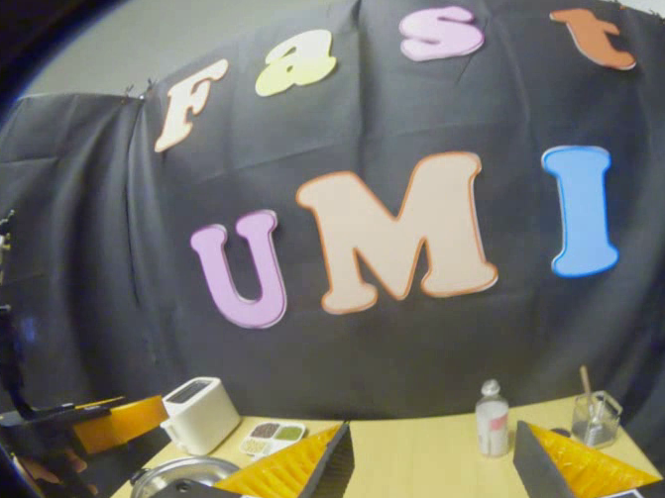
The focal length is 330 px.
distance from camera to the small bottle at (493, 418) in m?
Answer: approximately 0.423 metres
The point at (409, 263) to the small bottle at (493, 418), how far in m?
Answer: approximately 0.384 metres
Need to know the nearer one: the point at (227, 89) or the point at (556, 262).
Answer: the point at (556, 262)
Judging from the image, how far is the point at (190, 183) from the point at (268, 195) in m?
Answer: approximately 0.271 metres
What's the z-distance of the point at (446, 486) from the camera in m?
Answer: approximately 0.397 metres
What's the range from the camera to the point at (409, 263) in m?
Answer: approximately 0.642 metres
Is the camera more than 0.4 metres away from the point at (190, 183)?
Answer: yes
